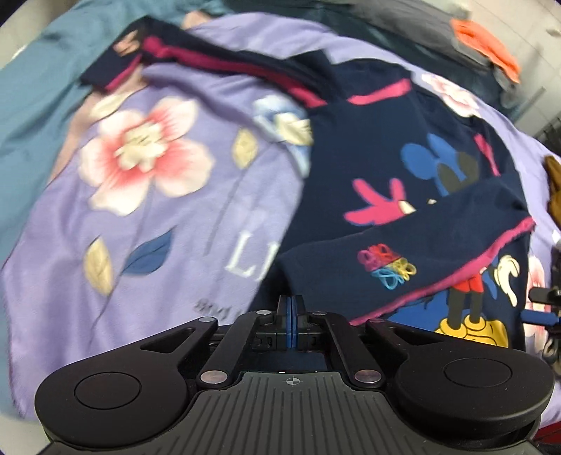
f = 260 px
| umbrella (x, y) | Can't see any umbrella |
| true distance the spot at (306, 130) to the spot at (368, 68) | 18.9 cm |
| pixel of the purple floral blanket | (147, 217) |
